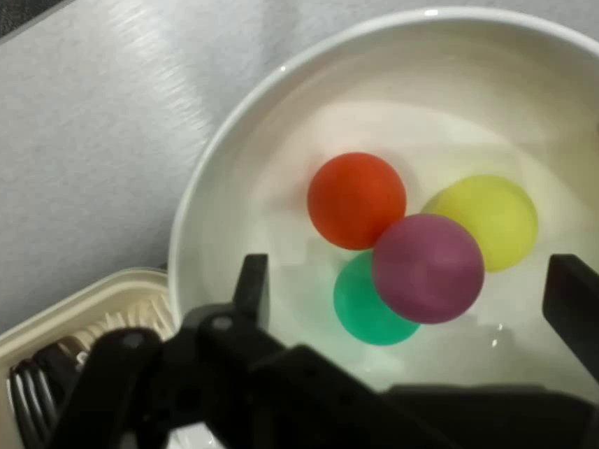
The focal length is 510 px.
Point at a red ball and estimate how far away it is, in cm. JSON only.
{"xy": [356, 201], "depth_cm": 21.2}
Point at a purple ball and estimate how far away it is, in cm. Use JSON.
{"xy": [430, 271], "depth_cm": 18.1}
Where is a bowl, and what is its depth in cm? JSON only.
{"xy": [472, 58], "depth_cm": 17.2}
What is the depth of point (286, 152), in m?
0.22
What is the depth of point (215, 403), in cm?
11.7
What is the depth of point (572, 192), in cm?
20.9
